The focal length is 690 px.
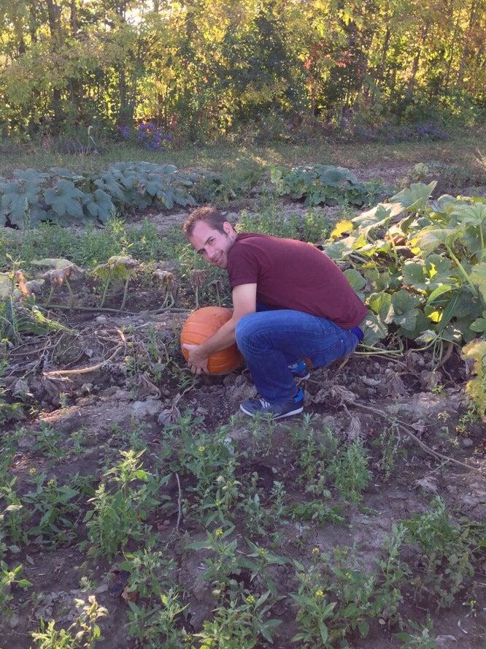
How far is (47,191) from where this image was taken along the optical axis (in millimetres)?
6882

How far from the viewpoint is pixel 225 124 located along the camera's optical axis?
13288mm

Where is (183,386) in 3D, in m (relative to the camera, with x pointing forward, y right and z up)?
(3.98, -0.34, -0.36)

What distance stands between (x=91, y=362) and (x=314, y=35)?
11260 mm

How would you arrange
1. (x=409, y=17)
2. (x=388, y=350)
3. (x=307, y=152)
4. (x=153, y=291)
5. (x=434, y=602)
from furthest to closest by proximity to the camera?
(x=409, y=17), (x=307, y=152), (x=153, y=291), (x=388, y=350), (x=434, y=602)

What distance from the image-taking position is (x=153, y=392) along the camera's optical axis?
386cm

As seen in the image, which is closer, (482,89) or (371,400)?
(371,400)

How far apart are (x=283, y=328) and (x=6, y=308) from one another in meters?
1.90

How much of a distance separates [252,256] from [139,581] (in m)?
1.70

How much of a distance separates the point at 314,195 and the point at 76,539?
562 centimetres

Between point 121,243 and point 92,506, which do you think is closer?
point 92,506

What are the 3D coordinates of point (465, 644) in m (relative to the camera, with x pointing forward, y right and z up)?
(2.40, 0.77, -1.12)

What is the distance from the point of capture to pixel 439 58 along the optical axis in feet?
50.3

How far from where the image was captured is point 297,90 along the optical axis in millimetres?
13463

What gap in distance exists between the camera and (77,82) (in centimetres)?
1229

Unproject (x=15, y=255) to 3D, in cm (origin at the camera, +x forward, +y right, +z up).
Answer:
(551, -182, 55)

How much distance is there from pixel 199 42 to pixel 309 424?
430 inches

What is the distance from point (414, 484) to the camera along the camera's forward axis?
3232 mm

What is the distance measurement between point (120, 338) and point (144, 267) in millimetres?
1002

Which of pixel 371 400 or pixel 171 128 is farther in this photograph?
pixel 171 128

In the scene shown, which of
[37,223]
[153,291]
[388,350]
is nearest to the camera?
[388,350]

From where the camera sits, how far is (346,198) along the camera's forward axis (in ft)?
25.4

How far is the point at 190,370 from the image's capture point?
4.10 metres
